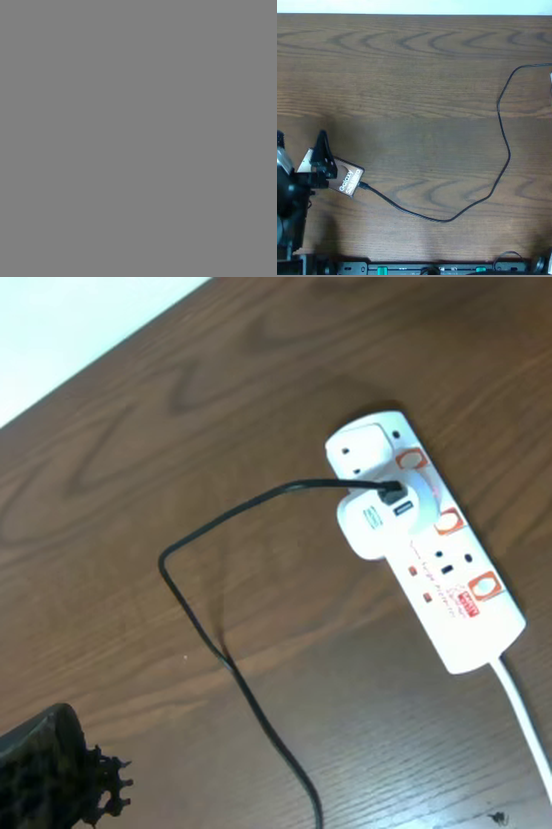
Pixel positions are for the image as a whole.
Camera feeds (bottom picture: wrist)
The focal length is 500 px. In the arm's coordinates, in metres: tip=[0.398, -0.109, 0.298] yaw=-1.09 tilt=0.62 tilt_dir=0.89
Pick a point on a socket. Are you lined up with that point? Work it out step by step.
Socket: pixel (437, 561)
Where the gripper would land, going straight down: (425, 647)
Offset right in the picture ≈ 0.012 m
Offset up in the picture ≈ 0.064 m
Picture right, in the arm's axes = (cos(yaw), sin(yaw)) = (cos(-1.09), sin(-1.09)) = (0.462, -0.887)
Picture up, in the arm's axes = (-sin(yaw), cos(yaw)) = (0.887, 0.462)
Move = offset right · picture right + offset up · picture up = 0.012 · (0.462, -0.887) + 0.064 · (0.887, 0.462) = (0.062, 0.019) m
Goal = tip + move = (0.398, -0.109) + (0.062, 0.019) = (0.460, -0.090) m
Distance to move = √(0.062² + 0.019²) = 0.065 m
Lined up (within 0.02 m)? 0.065 ≥ 0.02, so no
